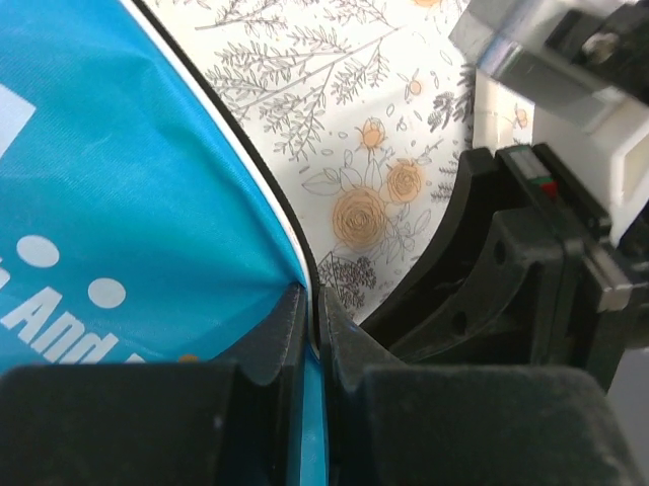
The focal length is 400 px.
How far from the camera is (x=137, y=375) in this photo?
3.3cm

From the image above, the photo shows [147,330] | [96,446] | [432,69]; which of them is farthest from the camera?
[432,69]

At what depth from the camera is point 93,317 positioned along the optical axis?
165mm

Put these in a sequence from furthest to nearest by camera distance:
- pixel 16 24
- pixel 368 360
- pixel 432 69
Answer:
pixel 432 69 → pixel 16 24 → pixel 368 360

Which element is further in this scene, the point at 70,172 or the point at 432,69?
the point at 432,69

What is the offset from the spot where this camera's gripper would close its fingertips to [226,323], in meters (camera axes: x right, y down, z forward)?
(-0.035, 0.013, 0.010)

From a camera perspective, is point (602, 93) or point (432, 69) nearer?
point (602, 93)

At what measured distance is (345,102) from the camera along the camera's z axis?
25.0 centimetres

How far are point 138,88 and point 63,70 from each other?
0.081 ft

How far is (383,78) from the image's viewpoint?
0.848 ft

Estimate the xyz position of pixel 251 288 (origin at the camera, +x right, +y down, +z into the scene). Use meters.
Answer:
(-0.025, 0.016, 0.153)

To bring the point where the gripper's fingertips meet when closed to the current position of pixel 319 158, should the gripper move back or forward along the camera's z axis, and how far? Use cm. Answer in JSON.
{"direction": "forward", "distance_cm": 9.6}

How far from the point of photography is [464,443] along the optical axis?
30 millimetres

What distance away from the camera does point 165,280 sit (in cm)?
15.9

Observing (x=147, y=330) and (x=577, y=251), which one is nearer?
(x=577, y=251)

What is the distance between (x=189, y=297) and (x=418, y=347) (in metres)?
0.09

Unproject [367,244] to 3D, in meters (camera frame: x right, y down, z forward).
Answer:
(0.034, -0.001, 0.262)

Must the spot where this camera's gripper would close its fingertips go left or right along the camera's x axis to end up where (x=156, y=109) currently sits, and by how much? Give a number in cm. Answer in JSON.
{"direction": "left", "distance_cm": 5.6}

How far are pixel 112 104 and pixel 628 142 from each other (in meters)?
0.16

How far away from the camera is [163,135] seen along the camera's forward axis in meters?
0.14

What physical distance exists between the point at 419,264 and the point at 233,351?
11.7 centimetres

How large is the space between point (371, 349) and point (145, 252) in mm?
106

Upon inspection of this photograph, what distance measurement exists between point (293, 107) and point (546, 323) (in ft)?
0.59

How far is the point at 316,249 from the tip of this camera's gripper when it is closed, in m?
0.10

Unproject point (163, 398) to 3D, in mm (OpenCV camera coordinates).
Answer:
(-12, 12, 32)

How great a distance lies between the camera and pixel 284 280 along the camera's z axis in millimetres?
147

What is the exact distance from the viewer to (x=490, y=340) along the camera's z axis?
0.14 metres
